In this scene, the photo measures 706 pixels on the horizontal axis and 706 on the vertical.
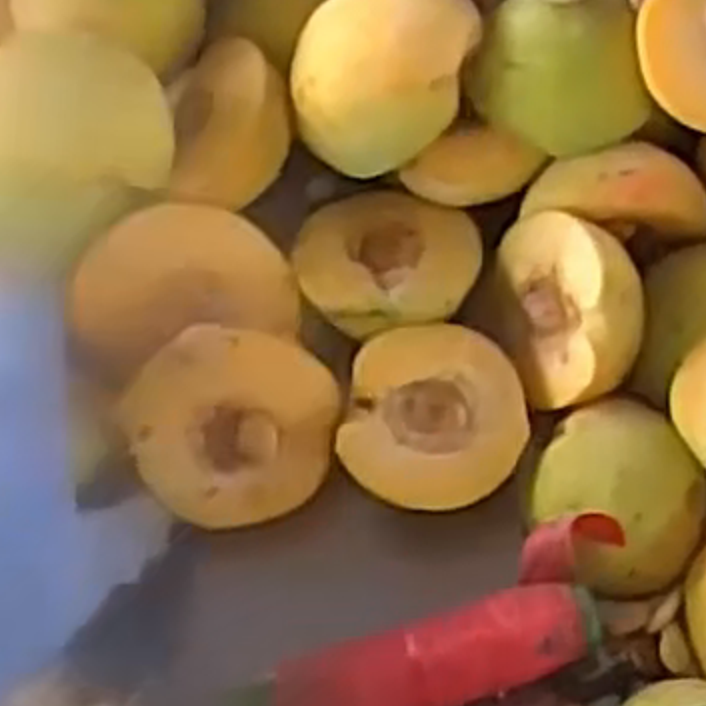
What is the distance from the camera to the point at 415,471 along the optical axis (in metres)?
0.42

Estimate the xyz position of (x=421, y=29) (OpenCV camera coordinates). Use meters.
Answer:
(0.020, -0.095, 0.422)

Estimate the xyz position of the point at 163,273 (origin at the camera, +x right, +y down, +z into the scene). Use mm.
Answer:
(-56, -24, 439)

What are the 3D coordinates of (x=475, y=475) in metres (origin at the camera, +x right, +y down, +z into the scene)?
(0.036, 0.035, 0.421)

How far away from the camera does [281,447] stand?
429 mm

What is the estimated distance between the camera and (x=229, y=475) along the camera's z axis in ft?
1.41

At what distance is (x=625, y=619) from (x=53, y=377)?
0.564 ft

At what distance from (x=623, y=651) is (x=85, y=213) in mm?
199

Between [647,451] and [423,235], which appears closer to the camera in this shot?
[647,451]

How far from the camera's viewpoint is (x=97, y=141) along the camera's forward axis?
0.43m

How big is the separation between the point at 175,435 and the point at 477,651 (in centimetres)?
10.9

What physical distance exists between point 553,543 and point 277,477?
3.29 inches

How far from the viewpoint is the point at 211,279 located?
1.452 feet

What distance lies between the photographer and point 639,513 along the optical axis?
40.3 centimetres

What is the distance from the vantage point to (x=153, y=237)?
0.44m

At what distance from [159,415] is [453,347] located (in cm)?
8.8

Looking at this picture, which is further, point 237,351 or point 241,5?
point 241,5

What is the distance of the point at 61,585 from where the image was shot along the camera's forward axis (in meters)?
0.38

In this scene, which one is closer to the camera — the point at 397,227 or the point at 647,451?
the point at 647,451

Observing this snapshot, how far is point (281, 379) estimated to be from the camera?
42.9 cm

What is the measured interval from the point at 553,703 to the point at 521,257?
13.4cm
